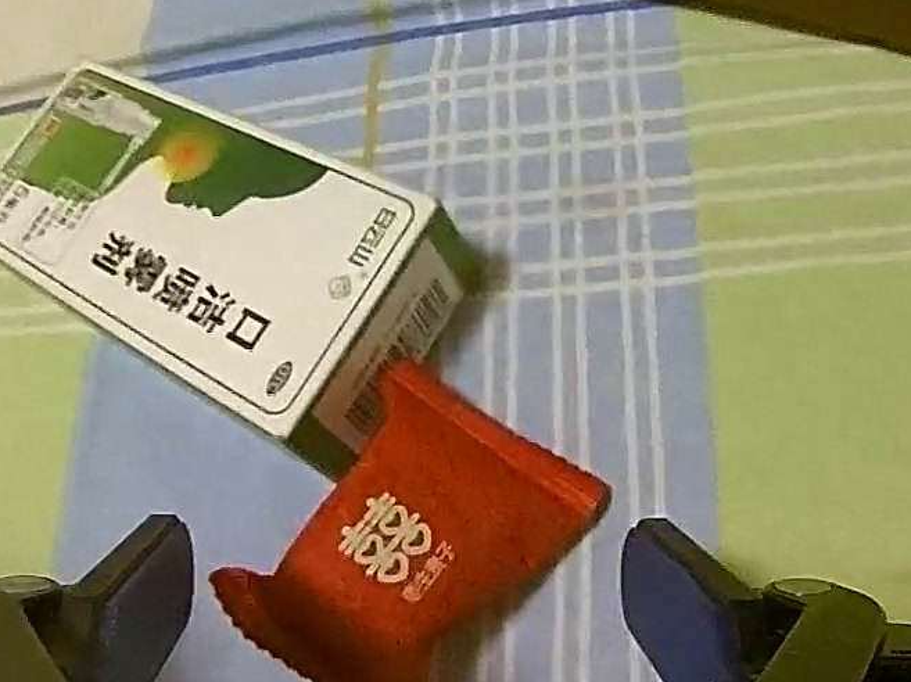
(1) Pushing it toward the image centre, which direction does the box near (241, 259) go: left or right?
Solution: right
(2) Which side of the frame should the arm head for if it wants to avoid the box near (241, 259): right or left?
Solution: right
